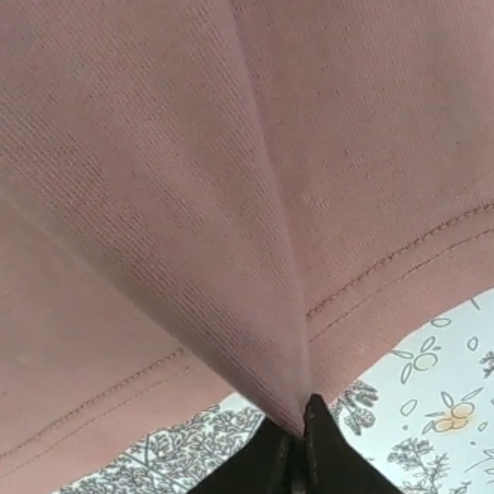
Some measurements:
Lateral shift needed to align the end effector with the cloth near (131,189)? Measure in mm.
Left: 31 mm
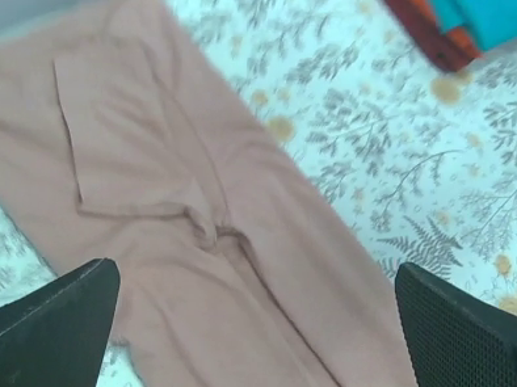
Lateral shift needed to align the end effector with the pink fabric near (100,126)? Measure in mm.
Left: 137 mm
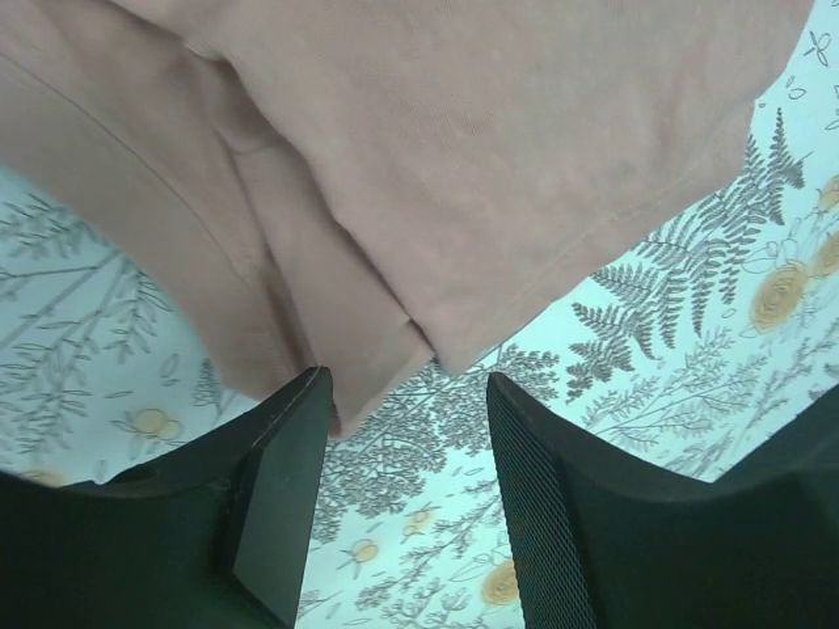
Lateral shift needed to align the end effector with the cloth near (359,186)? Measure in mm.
Left: 12 mm
